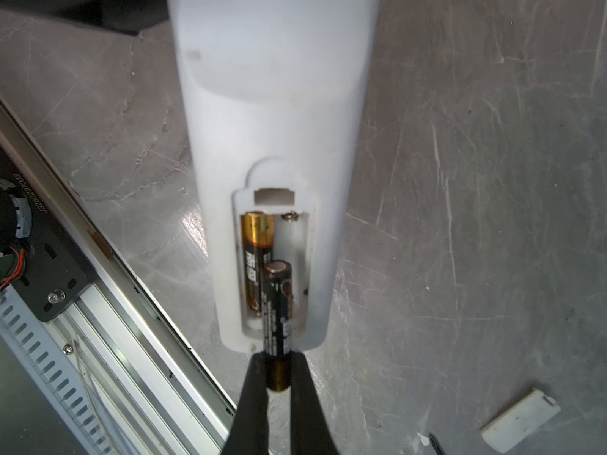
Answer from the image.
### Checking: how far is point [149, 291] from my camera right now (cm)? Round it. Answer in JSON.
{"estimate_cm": 23}

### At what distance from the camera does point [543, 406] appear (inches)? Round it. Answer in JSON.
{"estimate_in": 9}

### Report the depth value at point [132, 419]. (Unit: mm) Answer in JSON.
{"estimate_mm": 246}

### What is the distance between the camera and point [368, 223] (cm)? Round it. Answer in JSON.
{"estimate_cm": 22}

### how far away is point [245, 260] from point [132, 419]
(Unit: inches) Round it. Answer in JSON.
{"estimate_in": 11}

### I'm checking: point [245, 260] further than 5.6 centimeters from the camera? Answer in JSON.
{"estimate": true}

